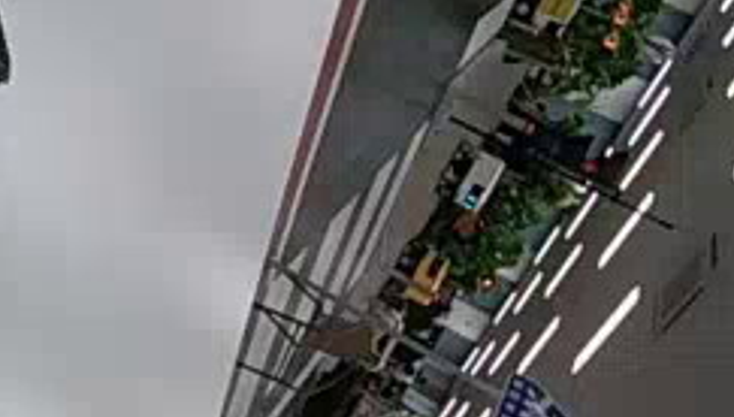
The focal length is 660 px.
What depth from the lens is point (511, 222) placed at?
993.6 cm

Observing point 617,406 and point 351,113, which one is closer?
point 351,113

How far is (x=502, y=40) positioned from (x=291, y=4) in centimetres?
801.5

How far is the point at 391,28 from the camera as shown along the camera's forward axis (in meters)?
3.908

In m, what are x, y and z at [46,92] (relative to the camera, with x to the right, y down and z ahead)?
(-0.134, -0.049, 0.262)

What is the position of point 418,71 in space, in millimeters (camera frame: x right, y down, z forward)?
(359, -1017, 5060)

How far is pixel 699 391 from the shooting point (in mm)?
4586

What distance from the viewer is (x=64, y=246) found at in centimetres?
32.7

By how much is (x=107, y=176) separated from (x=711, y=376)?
16.221 feet

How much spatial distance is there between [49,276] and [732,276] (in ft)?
18.214

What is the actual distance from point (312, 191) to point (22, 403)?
369.9 centimetres

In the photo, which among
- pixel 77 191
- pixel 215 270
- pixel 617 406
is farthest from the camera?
pixel 617 406

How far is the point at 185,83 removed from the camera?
368mm

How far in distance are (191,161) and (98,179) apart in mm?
98

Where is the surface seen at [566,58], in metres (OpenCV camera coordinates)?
(2.311, -1.754, 8.282)

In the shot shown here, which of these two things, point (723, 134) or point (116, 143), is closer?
point (116, 143)

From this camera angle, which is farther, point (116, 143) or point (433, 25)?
point (433, 25)

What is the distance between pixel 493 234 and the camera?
992.8cm

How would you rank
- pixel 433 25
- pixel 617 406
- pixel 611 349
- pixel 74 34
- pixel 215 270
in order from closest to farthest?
pixel 74 34 → pixel 215 270 → pixel 433 25 → pixel 617 406 → pixel 611 349

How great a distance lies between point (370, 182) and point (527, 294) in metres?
5.613

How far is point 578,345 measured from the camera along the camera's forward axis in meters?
7.422

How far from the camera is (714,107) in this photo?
25.950 ft

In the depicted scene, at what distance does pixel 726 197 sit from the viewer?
6106 millimetres
